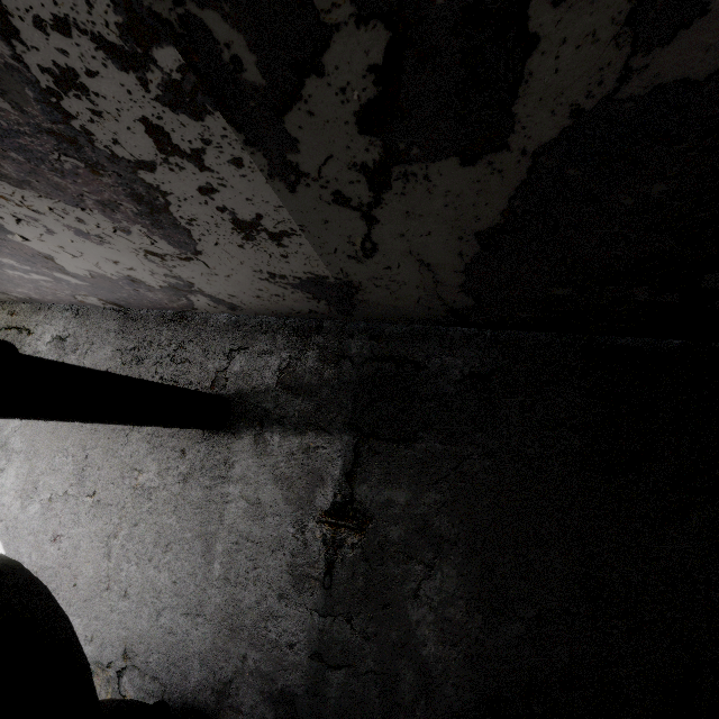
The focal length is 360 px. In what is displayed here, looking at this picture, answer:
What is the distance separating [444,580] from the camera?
15.5 feet

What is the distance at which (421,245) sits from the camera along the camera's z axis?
3.28 meters

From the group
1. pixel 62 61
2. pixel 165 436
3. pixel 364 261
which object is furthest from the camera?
pixel 165 436

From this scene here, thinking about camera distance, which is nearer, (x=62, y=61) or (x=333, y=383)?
(x=62, y=61)

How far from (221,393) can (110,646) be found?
165 inches

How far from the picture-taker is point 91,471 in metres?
6.35

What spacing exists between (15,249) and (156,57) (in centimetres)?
458

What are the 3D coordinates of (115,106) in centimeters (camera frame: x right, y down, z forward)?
(-149, -154, 219)

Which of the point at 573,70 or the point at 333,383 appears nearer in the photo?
the point at 573,70

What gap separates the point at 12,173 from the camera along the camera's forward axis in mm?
3041

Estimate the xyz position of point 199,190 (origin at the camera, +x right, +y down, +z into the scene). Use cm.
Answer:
(-130, -137, 292)

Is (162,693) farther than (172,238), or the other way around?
(162,693)

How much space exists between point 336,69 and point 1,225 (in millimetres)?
4563

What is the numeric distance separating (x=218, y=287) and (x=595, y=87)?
4.63 m

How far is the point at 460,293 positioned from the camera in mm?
4207

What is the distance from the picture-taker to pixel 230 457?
5797 millimetres

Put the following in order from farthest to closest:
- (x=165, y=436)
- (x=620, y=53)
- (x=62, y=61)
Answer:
(x=165, y=436), (x=62, y=61), (x=620, y=53)

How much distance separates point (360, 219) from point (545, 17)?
1742 millimetres

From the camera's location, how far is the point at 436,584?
15.5 ft

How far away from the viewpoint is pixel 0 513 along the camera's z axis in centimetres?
660

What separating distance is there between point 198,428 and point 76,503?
297cm

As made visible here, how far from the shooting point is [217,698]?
198 inches

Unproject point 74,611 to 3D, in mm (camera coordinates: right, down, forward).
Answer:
(-4617, 4089, 5828)
